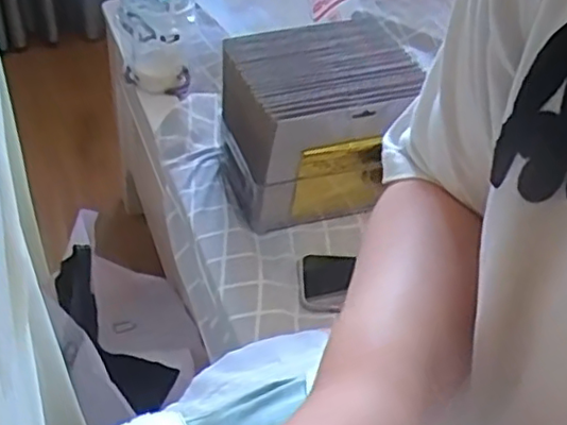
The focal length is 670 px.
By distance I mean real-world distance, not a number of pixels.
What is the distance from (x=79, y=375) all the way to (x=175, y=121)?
1.079 ft

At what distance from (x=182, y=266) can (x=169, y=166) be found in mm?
123

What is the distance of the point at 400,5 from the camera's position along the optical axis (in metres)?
1.27

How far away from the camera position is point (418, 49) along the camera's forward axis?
113.1cm

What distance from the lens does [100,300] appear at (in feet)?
2.95

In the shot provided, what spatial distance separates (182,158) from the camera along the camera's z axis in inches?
32.32

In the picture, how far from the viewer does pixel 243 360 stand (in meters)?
0.57

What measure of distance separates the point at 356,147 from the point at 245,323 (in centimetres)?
22.3

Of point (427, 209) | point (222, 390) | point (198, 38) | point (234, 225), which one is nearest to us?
point (427, 209)

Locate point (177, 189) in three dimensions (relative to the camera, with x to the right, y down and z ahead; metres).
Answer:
(-0.124, -0.027, 0.789)

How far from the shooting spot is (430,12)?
4.171 ft

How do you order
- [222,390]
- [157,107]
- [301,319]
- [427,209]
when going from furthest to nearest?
[157,107], [301,319], [222,390], [427,209]

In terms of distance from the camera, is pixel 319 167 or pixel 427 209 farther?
pixel 319 167

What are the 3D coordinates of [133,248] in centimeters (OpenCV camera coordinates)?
(-29.8, 7.1, 132.9)

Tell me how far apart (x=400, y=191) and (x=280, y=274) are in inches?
13.14

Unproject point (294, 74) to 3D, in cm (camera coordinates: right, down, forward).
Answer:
(1.1, -14.2, 70.1)

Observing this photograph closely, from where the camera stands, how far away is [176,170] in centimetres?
80.5

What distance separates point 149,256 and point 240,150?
60.6 centimetres

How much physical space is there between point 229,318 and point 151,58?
42.6cm

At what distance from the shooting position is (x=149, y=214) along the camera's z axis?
1353 mm

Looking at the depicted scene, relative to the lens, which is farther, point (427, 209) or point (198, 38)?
point (198, 38)

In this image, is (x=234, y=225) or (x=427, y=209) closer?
(x=427, y=209)

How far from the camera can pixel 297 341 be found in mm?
590
